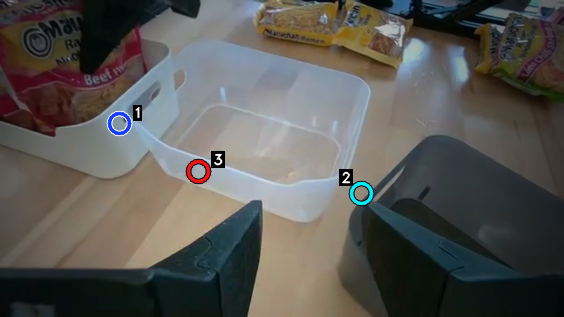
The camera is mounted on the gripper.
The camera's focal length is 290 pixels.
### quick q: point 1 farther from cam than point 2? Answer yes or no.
No

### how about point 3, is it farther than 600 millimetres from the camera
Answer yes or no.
No

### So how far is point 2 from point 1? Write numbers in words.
Two hundred forty-one millimetres

